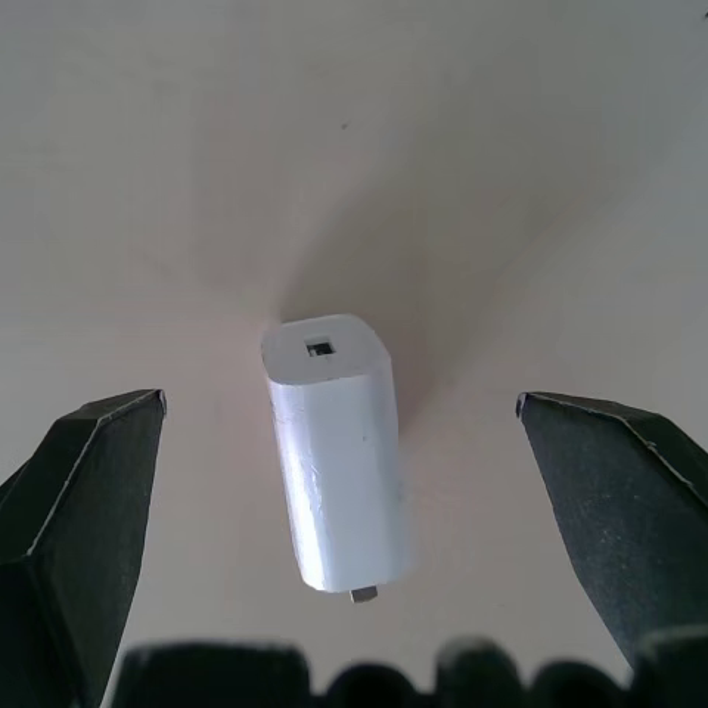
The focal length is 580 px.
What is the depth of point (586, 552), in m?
0.085
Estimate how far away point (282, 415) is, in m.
0.106
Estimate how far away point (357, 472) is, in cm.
10.8
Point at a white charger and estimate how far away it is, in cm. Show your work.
Pixel: (337, 450)
Opposite edges: (281, 465), (397, 445)
Size in the image = √((397 - 281)² + (465 - 445)²) = 118 px
True size ≈ 2.2 cm
Depth = focal length × true size / size in the image = 580 × 2.2 / 118 = 10.8 cm
